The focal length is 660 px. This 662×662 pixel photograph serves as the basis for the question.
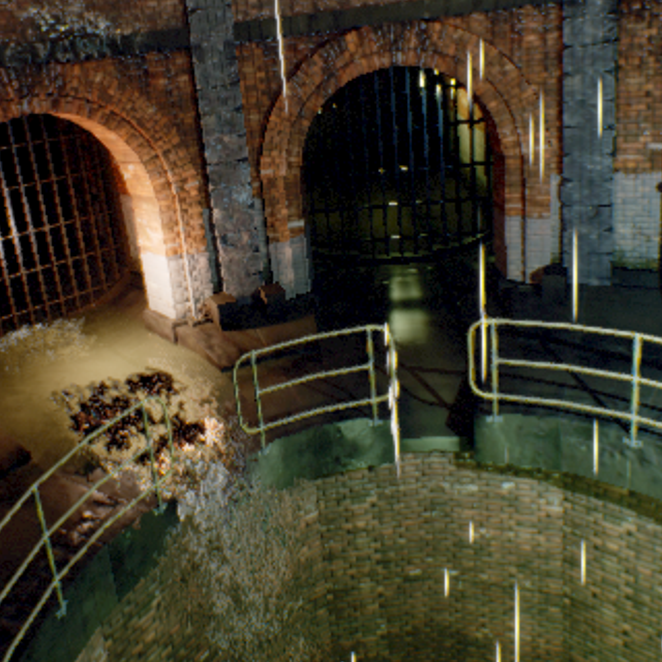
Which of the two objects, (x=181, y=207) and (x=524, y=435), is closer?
(x=524, y=435)

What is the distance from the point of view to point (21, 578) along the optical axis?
634cm

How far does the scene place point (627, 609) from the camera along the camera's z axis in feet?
30.2

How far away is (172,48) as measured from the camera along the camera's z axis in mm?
9122

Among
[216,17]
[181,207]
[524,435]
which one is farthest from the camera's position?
[181,207]

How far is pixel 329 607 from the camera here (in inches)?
392

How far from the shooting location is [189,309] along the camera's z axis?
1085cm

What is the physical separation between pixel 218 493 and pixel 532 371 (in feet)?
14.4

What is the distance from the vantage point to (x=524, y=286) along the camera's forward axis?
436 inches

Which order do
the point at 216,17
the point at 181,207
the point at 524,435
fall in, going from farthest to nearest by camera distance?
the point at 181,207
the point at 216,17
the point at 524,435

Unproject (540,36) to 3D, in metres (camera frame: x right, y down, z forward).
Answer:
(3.05, -4.36, 9.59)

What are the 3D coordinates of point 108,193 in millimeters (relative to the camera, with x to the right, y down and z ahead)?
(-4409, -2733, 12403)

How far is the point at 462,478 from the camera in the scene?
30.5ft

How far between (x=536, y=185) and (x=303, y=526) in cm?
610

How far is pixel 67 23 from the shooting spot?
8.33m

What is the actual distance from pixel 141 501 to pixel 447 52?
760cm

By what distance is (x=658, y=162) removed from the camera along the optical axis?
9.75 m

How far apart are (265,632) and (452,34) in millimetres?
8841

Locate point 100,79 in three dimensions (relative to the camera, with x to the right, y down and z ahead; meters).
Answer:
(-3.29, -3.59, 8.71)

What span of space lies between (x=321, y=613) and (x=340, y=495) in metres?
1.86

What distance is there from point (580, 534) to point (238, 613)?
174 inches

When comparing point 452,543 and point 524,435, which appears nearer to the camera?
point 524,435
